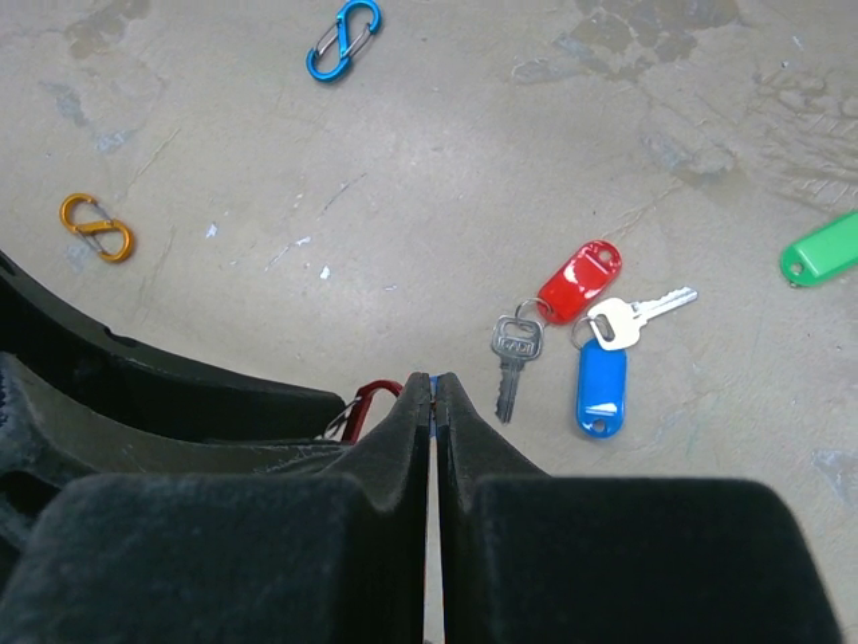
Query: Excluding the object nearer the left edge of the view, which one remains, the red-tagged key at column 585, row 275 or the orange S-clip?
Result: the red-tagged key
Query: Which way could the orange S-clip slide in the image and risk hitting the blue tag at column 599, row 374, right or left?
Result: right
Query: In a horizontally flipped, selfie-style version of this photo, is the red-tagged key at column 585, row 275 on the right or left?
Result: left
